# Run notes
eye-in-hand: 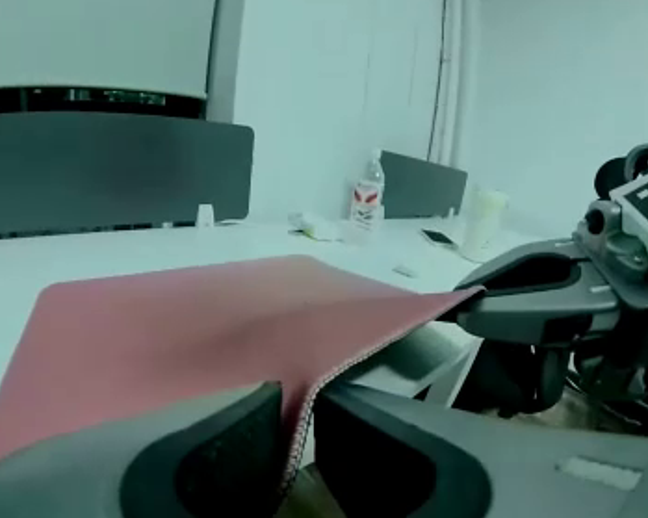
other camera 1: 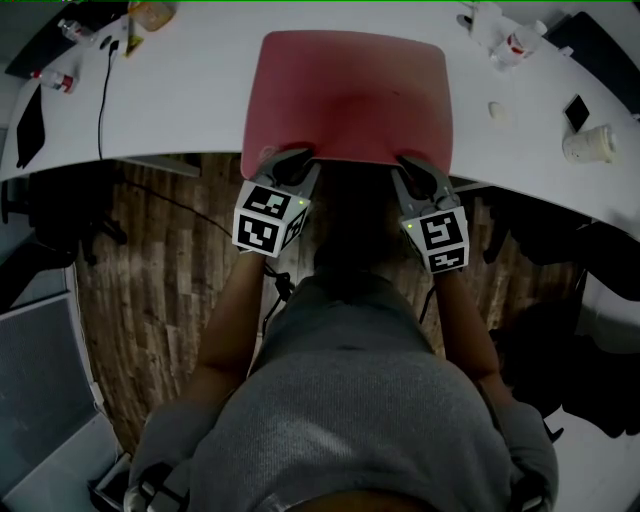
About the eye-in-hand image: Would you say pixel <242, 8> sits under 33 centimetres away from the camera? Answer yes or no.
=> no
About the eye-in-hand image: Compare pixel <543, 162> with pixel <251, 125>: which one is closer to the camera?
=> pixel <251, 125>
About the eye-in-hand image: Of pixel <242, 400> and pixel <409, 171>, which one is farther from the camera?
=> pixel <409, 171>
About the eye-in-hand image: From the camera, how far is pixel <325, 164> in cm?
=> 89.1
